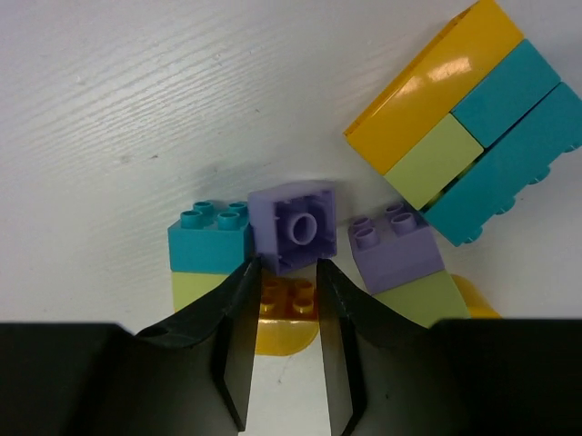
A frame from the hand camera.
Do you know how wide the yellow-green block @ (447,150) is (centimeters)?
Best guess: 1.8 cm.
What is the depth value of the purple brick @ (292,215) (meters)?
The camera is 0.142 m from the purple brick @ (292,215).
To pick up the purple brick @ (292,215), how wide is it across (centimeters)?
Close to 3.4 cm.
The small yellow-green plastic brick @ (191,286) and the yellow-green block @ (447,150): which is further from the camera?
The small yellow-green plastic brick, it's more distant.
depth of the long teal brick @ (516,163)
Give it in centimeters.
The depth is 12.5 cm.
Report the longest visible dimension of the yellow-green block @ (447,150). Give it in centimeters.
Maybe 3.1 cm.
